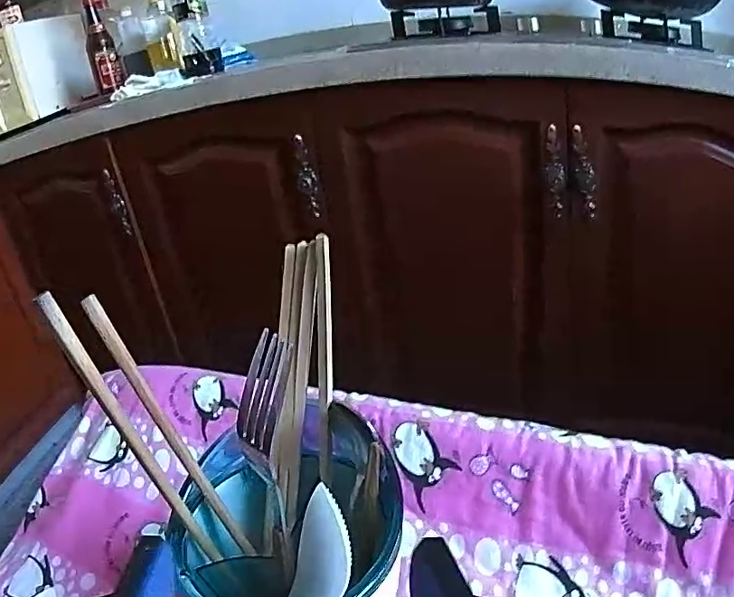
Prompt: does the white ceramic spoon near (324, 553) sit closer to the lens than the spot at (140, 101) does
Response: Yes

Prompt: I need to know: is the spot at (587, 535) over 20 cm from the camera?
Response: Yes

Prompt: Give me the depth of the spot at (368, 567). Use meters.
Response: 0.238 m

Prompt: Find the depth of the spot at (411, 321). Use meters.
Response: 1.014 m

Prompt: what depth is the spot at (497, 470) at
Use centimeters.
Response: 36.5 cm

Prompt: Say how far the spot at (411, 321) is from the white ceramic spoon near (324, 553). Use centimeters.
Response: 80.4 cm

